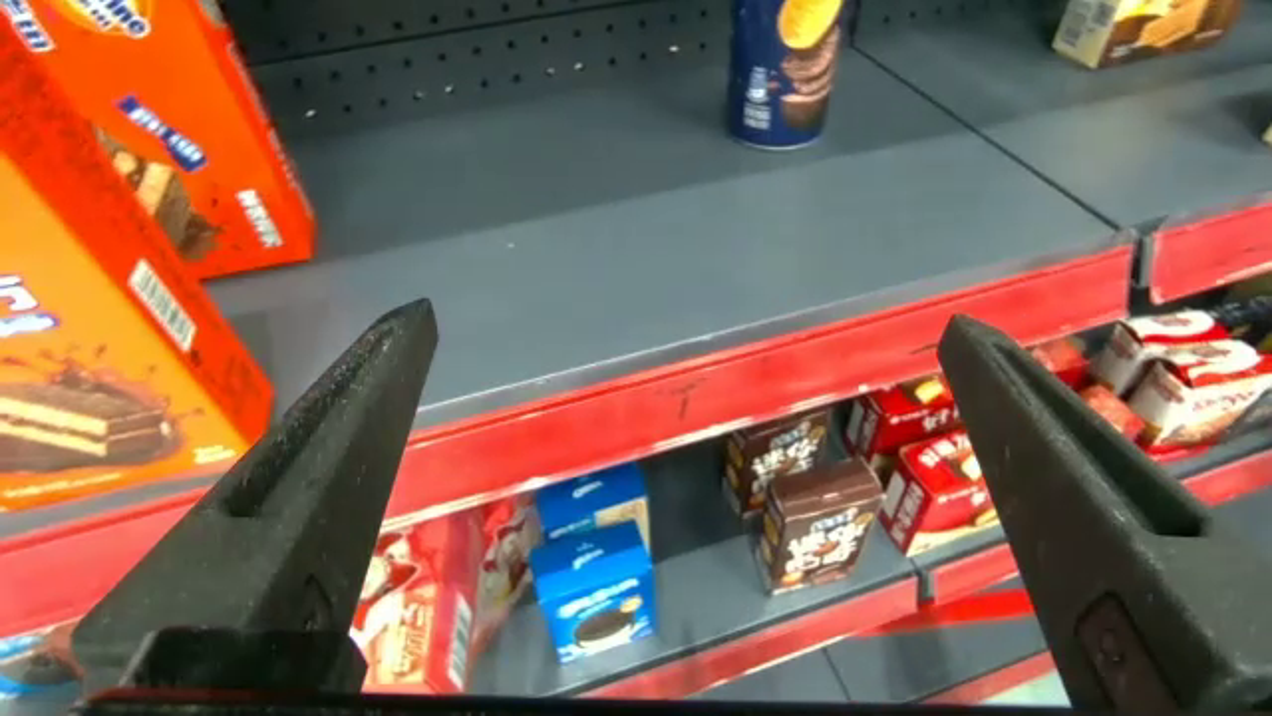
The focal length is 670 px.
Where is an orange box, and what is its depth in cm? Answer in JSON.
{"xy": [140, 56], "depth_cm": 26.8}
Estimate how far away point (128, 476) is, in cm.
25.5
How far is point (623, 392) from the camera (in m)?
0.297
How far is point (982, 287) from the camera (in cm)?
33.8
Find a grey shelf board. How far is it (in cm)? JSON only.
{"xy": [1137, 132], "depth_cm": 43.4}
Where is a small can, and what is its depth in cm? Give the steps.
Location: (770, 80)
Endpoints: (729, 69), (833, 76)
Span in pixels = sqrt((833 - 729)**2 + (76 - 69)**2) = 104 px
Real span ~ 6.2 cm
Distance from the camera = focal length * real span / span in pixels = 670 * 6.2 / 104 = 39.9 cm
